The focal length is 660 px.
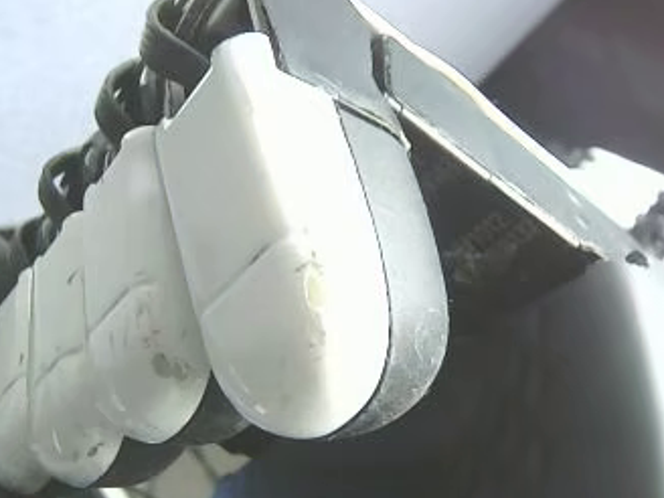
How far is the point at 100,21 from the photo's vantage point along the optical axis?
1.104 ft

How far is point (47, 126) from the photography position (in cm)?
37.2

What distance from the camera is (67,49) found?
0.34 metres

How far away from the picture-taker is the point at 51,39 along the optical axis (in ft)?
1.07

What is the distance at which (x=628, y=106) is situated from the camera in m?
0.84

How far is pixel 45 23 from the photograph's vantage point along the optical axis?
31.4cm

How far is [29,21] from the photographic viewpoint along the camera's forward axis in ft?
1.01
